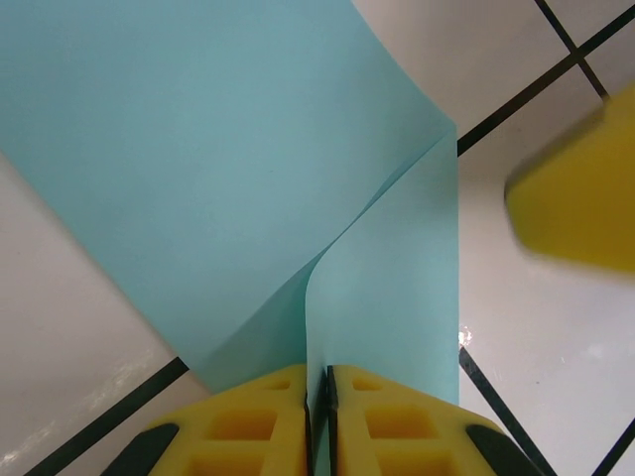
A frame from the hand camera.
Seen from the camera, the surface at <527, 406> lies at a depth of 4.3 in.
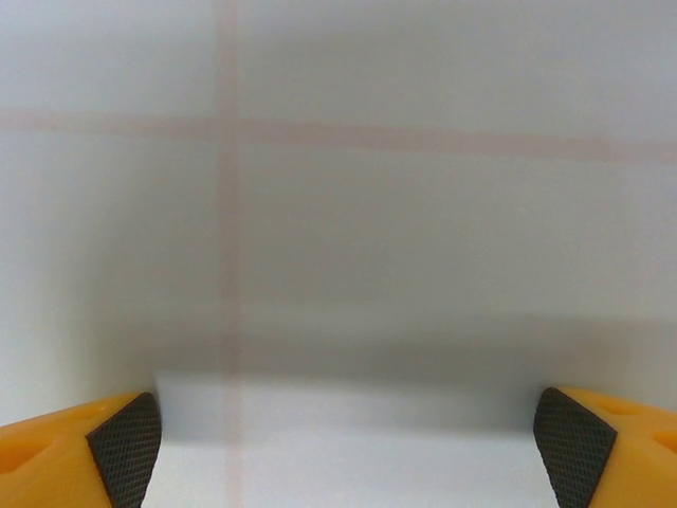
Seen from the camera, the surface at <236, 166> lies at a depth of 3.3 in.
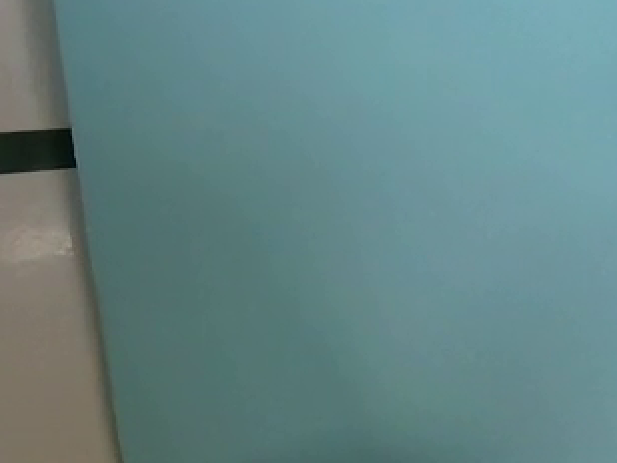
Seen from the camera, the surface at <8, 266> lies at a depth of 3.2 in.
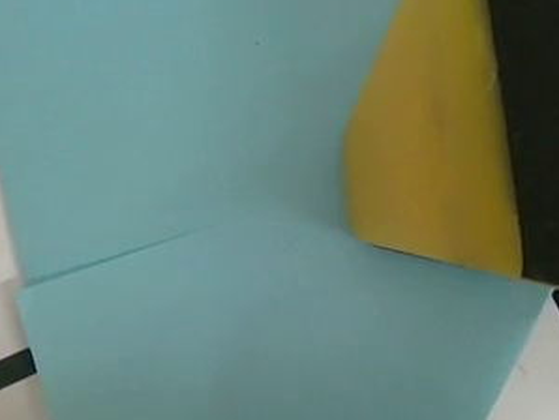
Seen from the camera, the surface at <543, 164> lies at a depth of 2.4 in.
